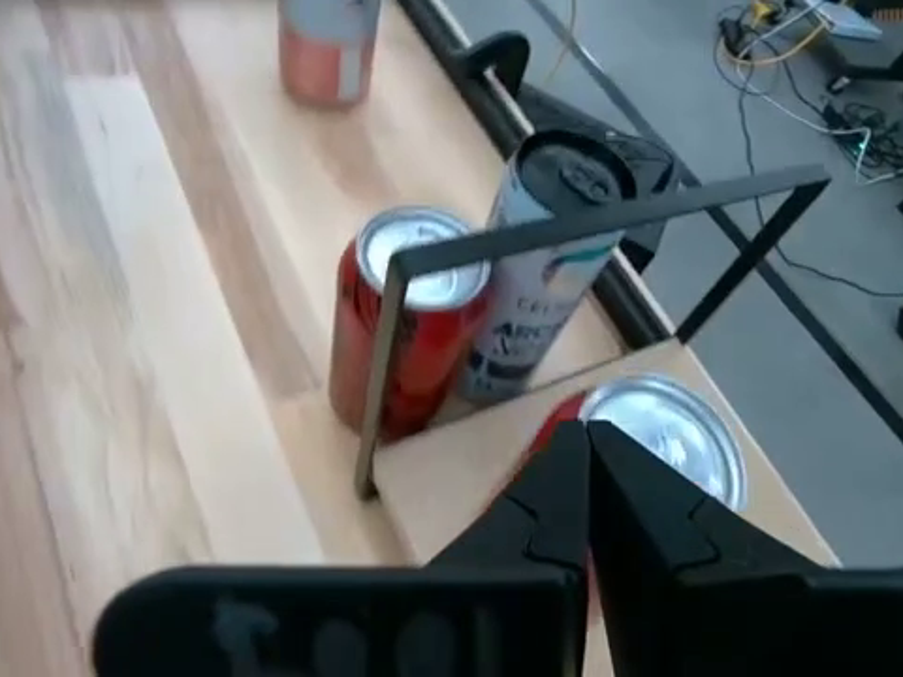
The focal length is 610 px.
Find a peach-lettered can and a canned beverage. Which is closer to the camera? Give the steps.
Peach-lettered can: pixel (326, 49), depth ~ 41.1 cm
Canned beverage: pixel (448, 294), depth ~ 24.1 cm
Compare the depths: 24.1 < 41.1
Closer: canned beverage
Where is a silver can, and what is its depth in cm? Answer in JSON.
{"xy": [715, 471], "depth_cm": 17.3}
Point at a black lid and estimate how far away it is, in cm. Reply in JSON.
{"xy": [572, 172], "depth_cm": 25.3}
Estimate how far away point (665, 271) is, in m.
1.728
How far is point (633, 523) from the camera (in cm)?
7.2
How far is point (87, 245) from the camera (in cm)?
33.5
